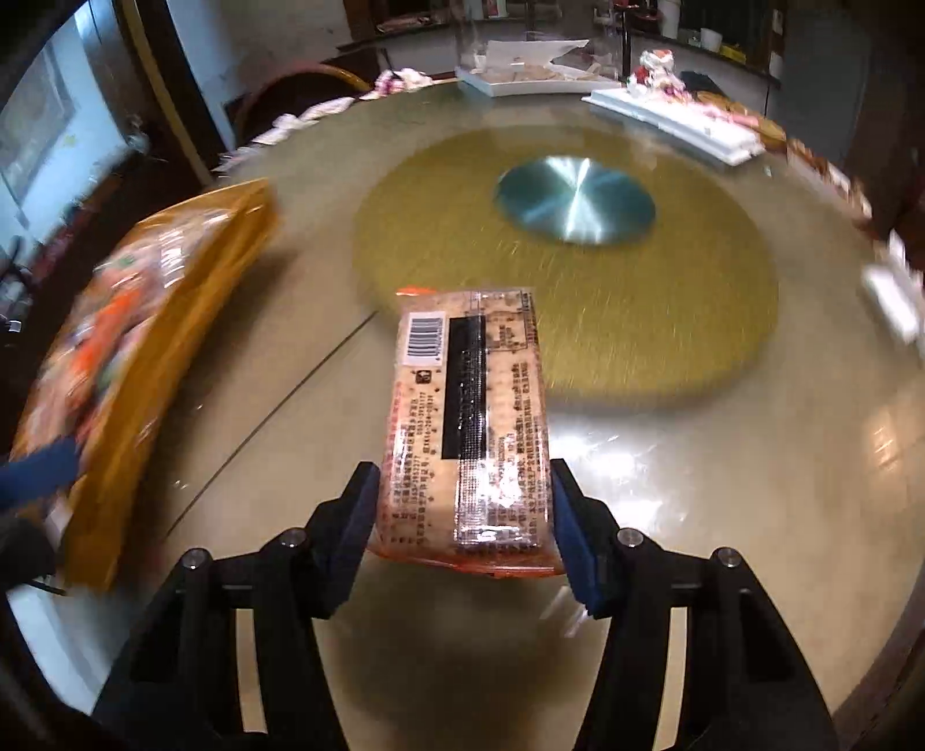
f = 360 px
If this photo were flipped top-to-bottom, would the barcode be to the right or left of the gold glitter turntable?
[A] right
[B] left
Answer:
[B]
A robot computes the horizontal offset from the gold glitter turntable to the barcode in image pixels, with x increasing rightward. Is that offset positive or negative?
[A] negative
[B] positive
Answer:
[A]
